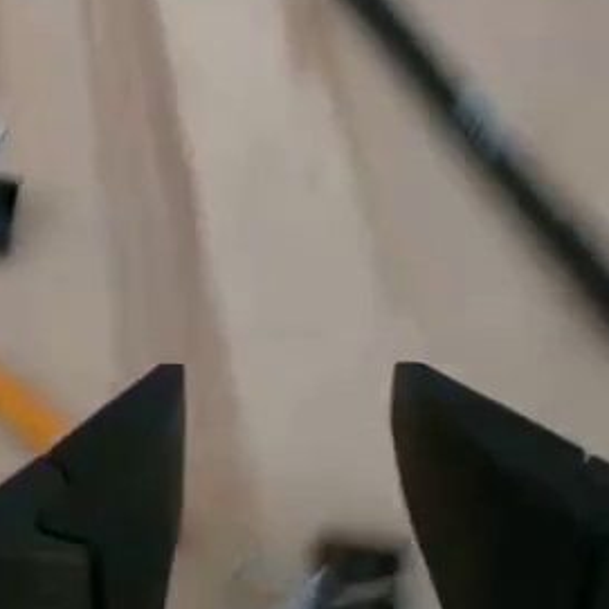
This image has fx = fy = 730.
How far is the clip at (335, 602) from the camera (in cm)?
16.1
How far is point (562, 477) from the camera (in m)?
0.068
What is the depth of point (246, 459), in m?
0.171
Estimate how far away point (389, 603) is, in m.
0.162
